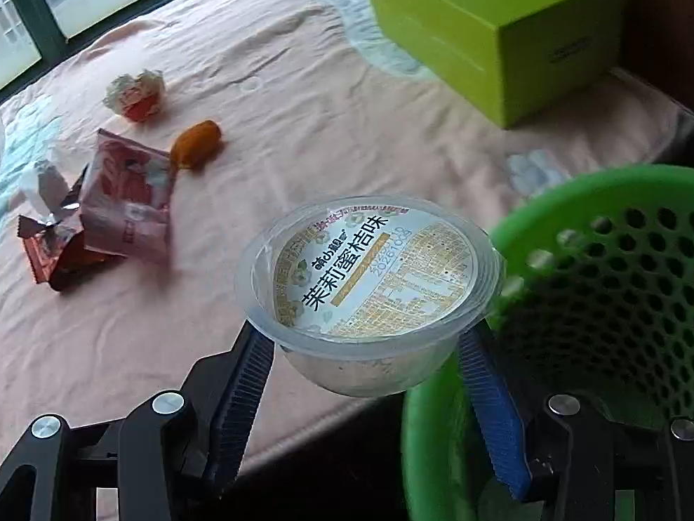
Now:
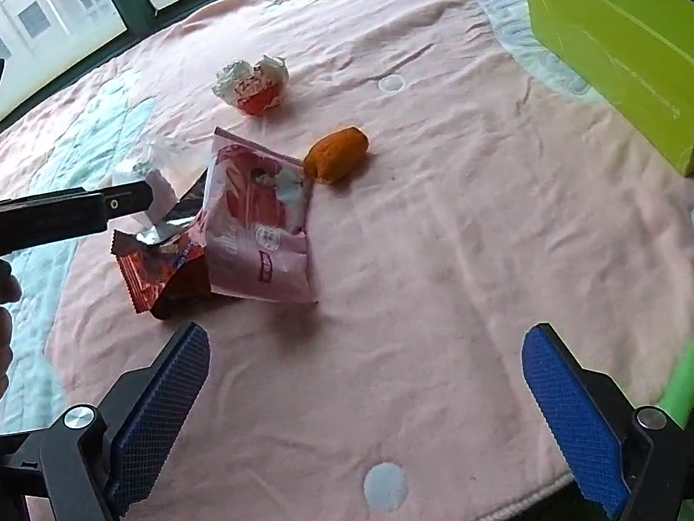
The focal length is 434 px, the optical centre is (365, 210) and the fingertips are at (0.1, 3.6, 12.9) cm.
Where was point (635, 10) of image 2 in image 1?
out of view
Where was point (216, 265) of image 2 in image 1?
[89, 230]
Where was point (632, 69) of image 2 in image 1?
[448, 43]
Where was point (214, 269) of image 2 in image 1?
[88, 233]
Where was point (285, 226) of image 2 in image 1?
[151, 203]
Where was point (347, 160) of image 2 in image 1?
[203, 147]
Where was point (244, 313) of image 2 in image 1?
[119, 275]
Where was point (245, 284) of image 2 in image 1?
[113, 245]
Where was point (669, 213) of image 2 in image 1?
[482, 159]
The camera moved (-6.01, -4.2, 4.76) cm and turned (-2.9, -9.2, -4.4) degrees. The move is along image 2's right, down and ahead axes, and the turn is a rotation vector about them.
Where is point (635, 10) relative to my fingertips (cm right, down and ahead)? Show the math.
Same point in image 1: out of view, so can't triangulate
Depth by eye ≈ 21.4 cm
Right of the camera ≈ 17.1 cm
Down from the camera ≈ -12.7 cm
Offset = (right, down, depth) − fingertips = (17.1, -12.7, 21.4) − (0.1, 3.6, 12.9) = (17.0, -16.3, 8.5) cm
Between the fingers? no
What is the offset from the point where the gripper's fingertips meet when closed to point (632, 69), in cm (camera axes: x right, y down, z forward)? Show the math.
Same point in image 1: (448, 43)
Lens distortion: too large to triangulate
Depth by eye ≈ 23.9 cm
Right of the camera ≈ 17.9 cm
Down from the camera ≈ -9.4 cm
Offset = (right, down, depth) − fingertips = (17.9, -9.4, 23.9) − (0.1, 3.6, 12.9) = (17.8, -13.0, 11.0) cm
Between the fingers? no
